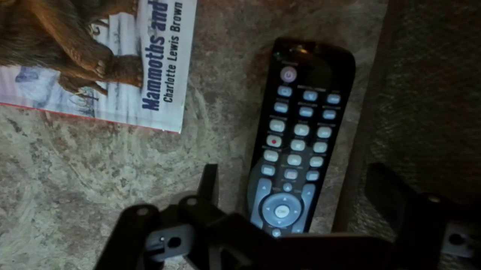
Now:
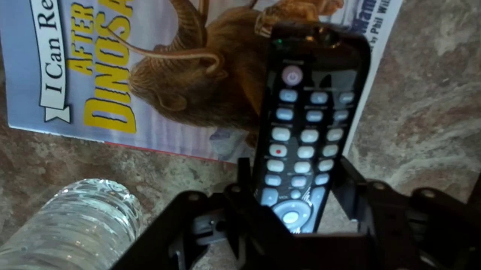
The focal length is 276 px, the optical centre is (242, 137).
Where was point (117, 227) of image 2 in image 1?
out of view
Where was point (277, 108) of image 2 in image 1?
moved
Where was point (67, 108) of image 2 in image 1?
out of view
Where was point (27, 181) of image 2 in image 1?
out of view
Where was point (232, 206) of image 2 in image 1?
on the gripper
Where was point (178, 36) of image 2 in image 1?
out of view
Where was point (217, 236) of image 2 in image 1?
on the gripper
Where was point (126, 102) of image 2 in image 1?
out of view
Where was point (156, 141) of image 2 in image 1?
out of view
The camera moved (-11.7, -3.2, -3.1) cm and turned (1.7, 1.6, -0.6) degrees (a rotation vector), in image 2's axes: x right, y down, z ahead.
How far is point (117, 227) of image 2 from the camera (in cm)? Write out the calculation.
Match in image 1: out of view, so can't triangulate
Depth: about 17.5 cm
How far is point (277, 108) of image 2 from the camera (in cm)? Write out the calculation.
Match in image 1: it moved, so can't triangulate
Depth: about 13.3 cm
